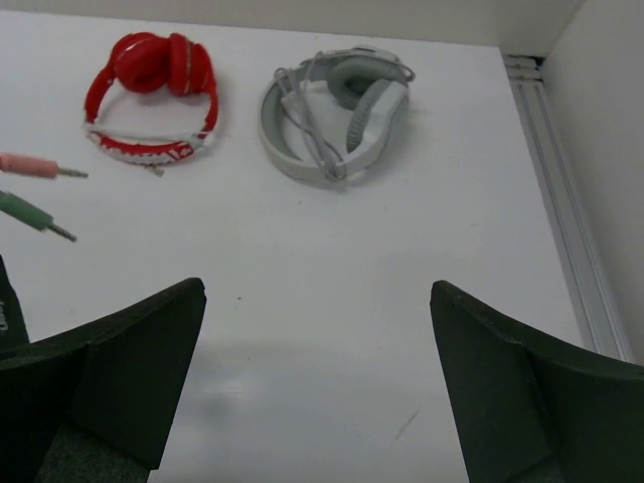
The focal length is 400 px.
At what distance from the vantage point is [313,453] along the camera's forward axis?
1.311 ft

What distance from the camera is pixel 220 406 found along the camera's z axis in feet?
1.35

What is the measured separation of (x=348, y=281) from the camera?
19.12 inches

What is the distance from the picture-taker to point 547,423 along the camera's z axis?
0.227ft

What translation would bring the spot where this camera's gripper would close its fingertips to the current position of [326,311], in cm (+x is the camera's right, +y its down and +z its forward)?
(0.1, 6.7, 31.7)

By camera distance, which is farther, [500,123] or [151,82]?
[500,123]

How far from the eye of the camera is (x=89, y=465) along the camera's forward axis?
82 mm

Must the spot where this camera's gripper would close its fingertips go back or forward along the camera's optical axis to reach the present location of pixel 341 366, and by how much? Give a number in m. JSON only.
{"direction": "forward", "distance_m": 0.290}

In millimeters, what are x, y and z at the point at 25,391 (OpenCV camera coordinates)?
(-50, 25, 64)

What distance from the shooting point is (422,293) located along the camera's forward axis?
0.49m

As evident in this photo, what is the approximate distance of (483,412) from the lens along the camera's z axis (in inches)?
3.88

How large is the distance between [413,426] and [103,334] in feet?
1.31

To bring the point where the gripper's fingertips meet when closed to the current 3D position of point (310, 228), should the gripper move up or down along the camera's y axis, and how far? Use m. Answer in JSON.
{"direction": "up", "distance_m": 0.032}

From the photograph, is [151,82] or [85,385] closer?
[85,385]

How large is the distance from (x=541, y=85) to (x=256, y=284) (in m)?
0.62

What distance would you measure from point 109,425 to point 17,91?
2.266 ft

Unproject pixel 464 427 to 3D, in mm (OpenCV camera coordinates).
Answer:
(38, 54, 113)

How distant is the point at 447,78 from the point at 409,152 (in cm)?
18.2

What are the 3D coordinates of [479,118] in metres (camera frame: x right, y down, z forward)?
(0.238, -0.193, 0.630)

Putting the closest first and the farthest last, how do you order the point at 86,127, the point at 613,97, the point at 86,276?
the point at 86,276 → the point at 86,127 → the point at 613,97

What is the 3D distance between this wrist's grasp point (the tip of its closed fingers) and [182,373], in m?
0.05

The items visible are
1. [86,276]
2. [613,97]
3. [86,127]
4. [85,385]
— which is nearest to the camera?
[85,385]

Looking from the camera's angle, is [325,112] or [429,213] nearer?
[429,213]

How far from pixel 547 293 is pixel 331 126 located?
374mm

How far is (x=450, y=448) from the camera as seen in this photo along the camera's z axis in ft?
1.35

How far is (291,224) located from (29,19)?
22.79 inches

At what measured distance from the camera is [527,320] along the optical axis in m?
0.48
